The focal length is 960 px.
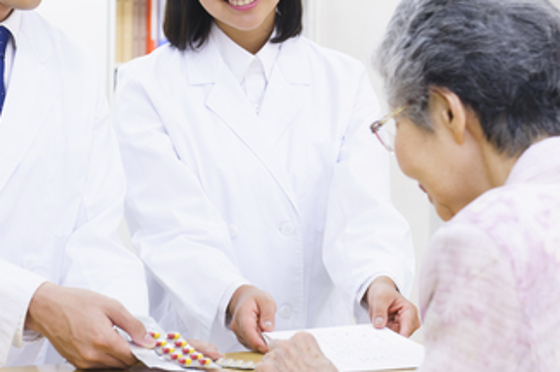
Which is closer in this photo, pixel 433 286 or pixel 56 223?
pixel 433 286

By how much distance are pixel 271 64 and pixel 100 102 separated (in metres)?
0.43

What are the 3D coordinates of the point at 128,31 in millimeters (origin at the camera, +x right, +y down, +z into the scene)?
(-646, -657, 4020)

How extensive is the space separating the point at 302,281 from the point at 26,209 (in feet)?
1.96

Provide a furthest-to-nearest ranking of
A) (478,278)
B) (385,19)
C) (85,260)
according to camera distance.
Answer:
(385,19) > (85,260) > (478,278)

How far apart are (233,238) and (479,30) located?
0.95 m

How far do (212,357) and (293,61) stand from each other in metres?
0.84

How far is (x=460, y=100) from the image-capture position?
1025 millimetres

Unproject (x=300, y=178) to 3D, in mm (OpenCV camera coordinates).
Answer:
(41, -16, 1928)

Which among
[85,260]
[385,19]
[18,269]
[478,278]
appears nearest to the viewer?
[478,278]

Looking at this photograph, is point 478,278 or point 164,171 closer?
point 478,278

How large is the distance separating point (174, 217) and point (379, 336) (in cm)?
50

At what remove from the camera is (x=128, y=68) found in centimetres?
204

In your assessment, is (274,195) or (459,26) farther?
(274,195)

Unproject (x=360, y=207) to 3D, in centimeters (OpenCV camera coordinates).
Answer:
(16, 4, 186)

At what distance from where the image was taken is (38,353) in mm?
1573

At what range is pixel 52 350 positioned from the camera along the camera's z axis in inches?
62.3

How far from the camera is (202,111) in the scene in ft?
6.31

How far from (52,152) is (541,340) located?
0.98 meters

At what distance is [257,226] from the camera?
6.16 feet

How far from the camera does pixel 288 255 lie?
1.89 metres

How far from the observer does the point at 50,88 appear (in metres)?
1.63

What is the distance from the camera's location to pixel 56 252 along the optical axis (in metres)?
1.59
